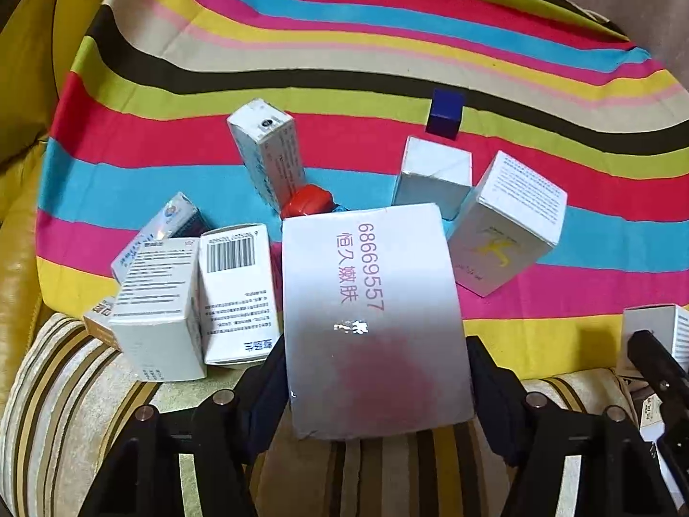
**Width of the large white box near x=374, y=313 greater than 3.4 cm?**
yes

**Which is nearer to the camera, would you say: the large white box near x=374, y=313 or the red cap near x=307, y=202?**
Pretty sure it's the large white box.

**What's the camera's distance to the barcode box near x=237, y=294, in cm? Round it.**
It's about 13 cm away.

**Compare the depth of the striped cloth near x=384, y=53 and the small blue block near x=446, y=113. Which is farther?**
The farther one is the striped cloth.

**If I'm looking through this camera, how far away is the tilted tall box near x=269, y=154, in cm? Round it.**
Looks like 14 cm.

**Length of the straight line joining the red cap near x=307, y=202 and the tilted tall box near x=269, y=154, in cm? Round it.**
Best guess: 4 cm.

